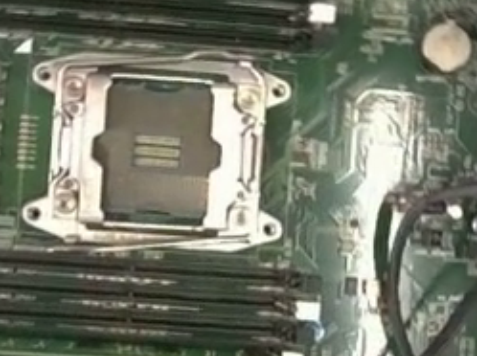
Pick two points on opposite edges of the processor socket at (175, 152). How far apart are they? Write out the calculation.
Physical span ≈ 8.3 cm
Edges: (53, 147), (261, 156)
Span in the image = √((261 - 53)² + (156 - 147)²) = 208 px
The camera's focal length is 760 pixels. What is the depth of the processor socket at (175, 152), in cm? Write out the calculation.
Depth = focal length × physical span / span in the image = 760 × 8.3 / 208 = 30.3 cm
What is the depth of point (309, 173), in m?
0.306
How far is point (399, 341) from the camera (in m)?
0.298
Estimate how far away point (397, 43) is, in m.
0.309
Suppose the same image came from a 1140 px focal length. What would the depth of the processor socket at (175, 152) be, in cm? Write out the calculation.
Depth = focal length × physical span / span in the image = 1140 × 8.3 / 208 = 45.5 cm
